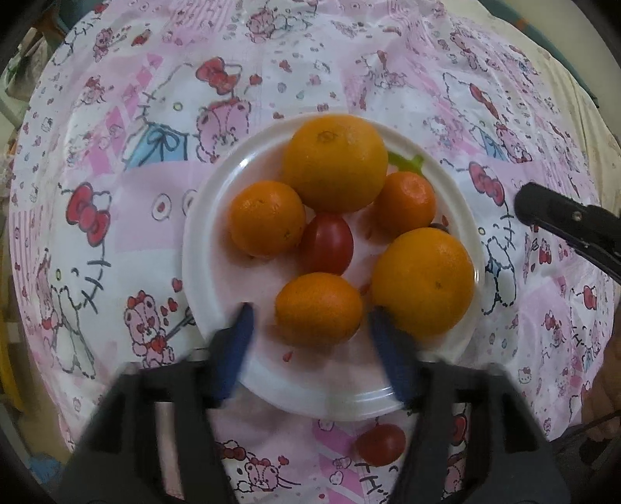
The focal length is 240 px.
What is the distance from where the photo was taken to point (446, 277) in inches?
4.17

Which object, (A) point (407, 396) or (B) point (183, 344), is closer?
(A) point (407, 396)

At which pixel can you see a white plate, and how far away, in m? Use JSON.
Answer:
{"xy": [210, 248], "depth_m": 0.123}

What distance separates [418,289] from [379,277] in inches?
0.96

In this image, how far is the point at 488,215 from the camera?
0.556 ft

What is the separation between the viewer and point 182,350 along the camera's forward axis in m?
0.12

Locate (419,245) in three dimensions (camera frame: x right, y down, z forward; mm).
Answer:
(55, -2, 114)

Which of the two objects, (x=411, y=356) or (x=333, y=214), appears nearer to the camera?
(x=411, y=356)

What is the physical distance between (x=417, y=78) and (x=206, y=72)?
22.7cm

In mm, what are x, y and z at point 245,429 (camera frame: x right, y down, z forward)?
(-41, 112, 113)

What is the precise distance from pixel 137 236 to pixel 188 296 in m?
0.06

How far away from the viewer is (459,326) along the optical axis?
5.28 inches

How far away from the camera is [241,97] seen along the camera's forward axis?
0.515ft

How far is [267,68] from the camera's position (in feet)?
0.54

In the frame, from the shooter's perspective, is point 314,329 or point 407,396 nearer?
point 407,396

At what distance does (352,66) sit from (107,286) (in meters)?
0.27

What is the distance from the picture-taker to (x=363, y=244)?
15.9 centimetres

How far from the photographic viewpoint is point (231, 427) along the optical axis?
0.11 metres

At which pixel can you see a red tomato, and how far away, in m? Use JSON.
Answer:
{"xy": [328, 244], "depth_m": 0.129}
